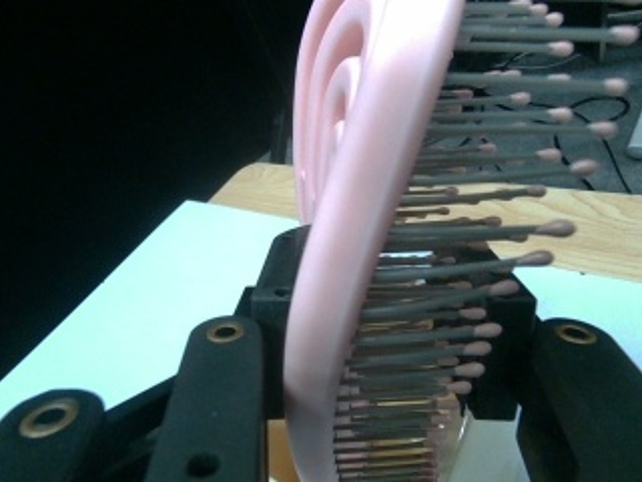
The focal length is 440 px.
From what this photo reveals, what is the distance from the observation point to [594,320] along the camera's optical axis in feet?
0.760

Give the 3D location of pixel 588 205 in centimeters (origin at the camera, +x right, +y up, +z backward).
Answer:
(19.6, 2.6, -31.2)

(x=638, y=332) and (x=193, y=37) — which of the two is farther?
(x=193, y=37)

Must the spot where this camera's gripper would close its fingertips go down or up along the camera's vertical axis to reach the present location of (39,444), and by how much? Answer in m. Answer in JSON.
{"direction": "down", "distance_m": 0.018}

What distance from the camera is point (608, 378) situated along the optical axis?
6.1 centimetres

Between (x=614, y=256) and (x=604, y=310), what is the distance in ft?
0.206

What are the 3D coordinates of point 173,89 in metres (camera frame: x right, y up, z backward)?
(-0.375, 0.387, -1.116)

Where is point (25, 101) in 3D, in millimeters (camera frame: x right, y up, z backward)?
(-596, 281, -885)

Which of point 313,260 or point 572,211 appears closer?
point 313,260

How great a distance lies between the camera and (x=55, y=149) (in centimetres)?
94.5

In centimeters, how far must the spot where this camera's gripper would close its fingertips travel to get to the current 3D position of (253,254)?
28.0

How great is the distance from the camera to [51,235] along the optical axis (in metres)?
0.976

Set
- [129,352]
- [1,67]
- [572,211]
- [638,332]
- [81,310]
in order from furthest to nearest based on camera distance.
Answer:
[1,67], [81,310], [129,352], [572,211], [638,332]

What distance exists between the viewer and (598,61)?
1405 mm

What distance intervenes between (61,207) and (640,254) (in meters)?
1.057

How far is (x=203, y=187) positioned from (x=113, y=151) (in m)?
0.272

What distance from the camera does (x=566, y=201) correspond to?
32.2 centimetres

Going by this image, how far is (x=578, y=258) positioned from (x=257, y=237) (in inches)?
10.05

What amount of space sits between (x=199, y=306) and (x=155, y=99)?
35.02 inches

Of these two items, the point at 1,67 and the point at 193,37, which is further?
the point at 193,37

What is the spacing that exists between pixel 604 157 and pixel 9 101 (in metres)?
1.399

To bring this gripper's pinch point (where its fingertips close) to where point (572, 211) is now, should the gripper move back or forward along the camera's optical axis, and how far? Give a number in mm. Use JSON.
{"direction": "forward", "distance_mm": 201}

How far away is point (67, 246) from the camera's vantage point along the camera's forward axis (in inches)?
39.52

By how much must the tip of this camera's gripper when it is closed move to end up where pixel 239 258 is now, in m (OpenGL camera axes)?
(-0.082, -0.009, -0.274)

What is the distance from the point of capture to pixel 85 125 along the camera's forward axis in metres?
0.979

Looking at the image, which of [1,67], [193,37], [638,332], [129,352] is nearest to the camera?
[638,332]

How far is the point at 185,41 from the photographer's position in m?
1.106
